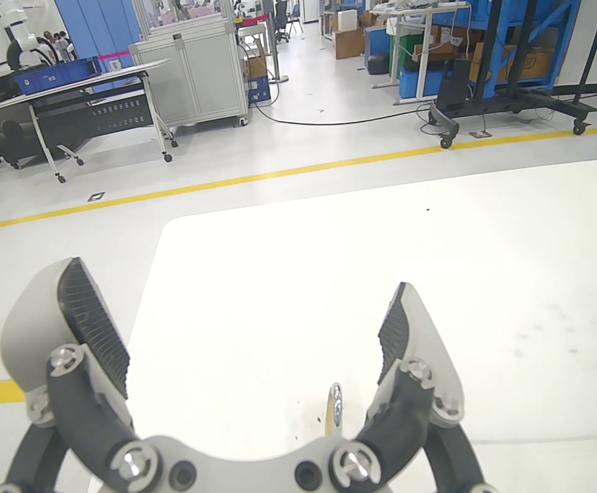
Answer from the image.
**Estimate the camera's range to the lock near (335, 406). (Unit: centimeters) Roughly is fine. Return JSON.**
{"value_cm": 26}

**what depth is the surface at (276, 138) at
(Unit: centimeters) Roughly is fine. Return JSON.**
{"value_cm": 276}

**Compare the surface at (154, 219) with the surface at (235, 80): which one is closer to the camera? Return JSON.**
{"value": "surface at (154, 219)"}

